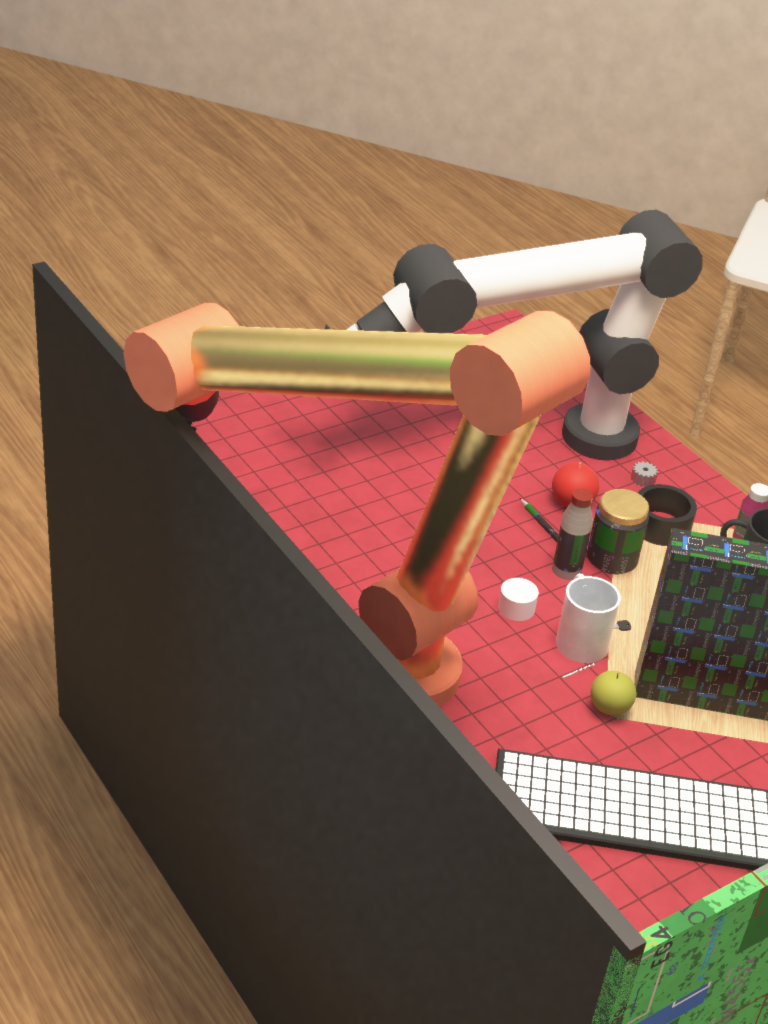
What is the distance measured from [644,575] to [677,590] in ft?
1.099

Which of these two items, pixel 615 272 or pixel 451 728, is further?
pixel 615 272

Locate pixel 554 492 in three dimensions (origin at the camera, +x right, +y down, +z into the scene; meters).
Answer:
(0.268, -0.031, 2.482)

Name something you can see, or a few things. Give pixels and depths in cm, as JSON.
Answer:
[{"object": "jar", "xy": [618, 531], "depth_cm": 232.4}, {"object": "gear", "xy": [644, 474], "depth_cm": 255.2}]

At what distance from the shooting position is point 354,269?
4.308 m

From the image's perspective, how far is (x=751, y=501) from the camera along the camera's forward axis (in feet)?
7.936

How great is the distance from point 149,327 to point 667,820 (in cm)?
90.3

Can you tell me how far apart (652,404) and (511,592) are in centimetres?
175.4

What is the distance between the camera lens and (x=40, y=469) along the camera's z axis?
3.500 meters

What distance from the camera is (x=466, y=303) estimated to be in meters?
2.336

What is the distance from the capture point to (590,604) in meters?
2.251

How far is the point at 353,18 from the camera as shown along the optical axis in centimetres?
472.0

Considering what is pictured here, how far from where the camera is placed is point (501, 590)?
227.5cm

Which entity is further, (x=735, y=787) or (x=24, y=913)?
(x=24, y=913)

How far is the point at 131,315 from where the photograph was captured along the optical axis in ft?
13.217

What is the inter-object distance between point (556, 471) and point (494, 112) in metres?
2.494

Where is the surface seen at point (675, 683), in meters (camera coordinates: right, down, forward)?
(0.397, 0.234, 2.149)

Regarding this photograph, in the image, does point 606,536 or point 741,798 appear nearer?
point 741,798
